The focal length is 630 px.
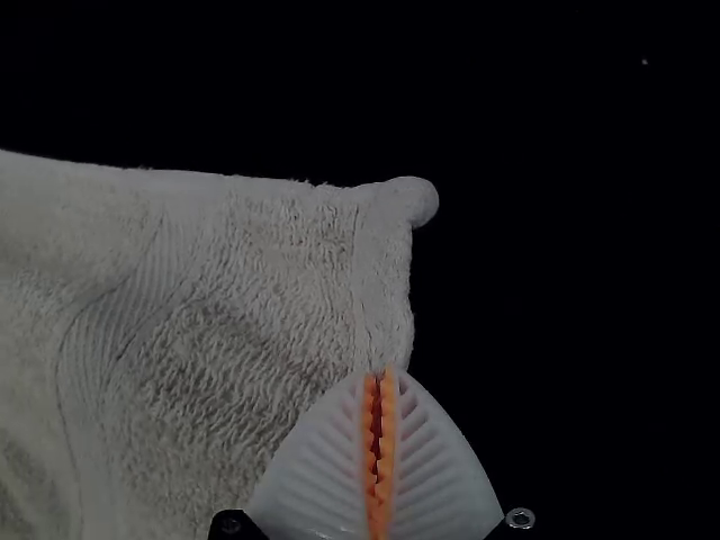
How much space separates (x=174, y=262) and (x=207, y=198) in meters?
0.021

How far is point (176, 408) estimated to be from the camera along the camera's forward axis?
0.145 meters

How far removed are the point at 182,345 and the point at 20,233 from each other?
0.074m

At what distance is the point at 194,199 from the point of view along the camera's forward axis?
0.167m

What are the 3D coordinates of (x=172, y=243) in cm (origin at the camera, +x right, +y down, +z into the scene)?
(-5.3, -1.0, 16.2)

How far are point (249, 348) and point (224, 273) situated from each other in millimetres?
21

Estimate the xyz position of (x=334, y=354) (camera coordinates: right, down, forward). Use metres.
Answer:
(-0.008, 0.017, 0.144)

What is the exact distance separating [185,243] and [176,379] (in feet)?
0.123

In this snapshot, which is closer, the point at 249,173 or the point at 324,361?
the point at 324,361

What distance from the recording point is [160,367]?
149 mm

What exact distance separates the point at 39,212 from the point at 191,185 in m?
0.055

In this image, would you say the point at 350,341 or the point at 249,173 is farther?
the point at 249,173

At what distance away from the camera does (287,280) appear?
0.154 m

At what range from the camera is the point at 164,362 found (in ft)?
0.490

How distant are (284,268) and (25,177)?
0.104 metres

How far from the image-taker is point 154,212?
16.7 cm

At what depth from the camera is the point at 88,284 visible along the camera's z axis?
160 millimetres

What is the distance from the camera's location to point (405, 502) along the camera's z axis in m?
0.094

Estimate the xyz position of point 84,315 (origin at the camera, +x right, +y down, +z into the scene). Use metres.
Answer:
(-0.078, 0.009, 0.156)

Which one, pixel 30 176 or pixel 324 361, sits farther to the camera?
pixel 30 176

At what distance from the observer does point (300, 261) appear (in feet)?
0.512
